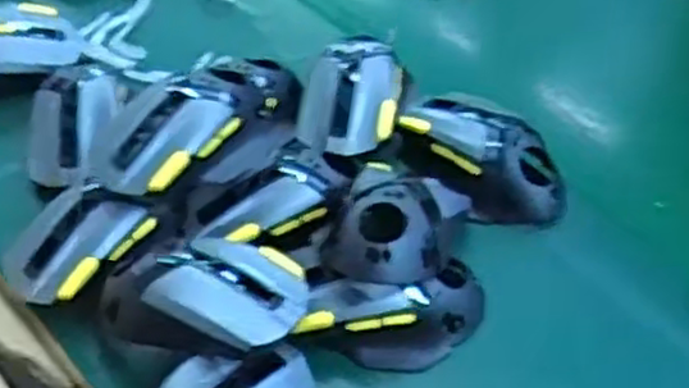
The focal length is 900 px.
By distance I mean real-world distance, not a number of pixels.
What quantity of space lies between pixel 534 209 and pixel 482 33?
58.5 cm

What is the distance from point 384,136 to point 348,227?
0.11 meters

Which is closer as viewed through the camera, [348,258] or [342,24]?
[348,258]

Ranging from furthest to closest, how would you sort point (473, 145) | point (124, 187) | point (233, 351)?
point (473, 145) → point (124, 187) → point (233, 351)

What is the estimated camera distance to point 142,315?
455 millimetres

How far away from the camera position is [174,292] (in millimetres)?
452

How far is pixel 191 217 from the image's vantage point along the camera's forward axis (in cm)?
54.3

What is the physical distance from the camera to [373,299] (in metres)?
0.47

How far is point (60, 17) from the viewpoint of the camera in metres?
0.66

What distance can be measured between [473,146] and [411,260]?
0.369ft

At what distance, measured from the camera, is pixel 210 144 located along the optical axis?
512mm

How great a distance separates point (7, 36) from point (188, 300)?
0.29m

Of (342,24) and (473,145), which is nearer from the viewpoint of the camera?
(473,145)

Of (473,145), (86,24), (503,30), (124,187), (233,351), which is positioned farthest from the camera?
(503,30)

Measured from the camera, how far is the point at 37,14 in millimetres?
657

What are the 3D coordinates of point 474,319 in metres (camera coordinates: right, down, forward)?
(0.071, 0.069, 0.496)

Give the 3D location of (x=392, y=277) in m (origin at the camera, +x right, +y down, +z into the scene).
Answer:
(0.025, 0.043, 0.464)

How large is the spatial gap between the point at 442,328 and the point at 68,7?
39.2 cm

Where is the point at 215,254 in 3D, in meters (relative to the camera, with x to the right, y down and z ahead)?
(-0.068, 0.032, 0.473)

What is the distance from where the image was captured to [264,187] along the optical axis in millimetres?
519

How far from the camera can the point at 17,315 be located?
492mm

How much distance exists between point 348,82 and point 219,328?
0.21 metres
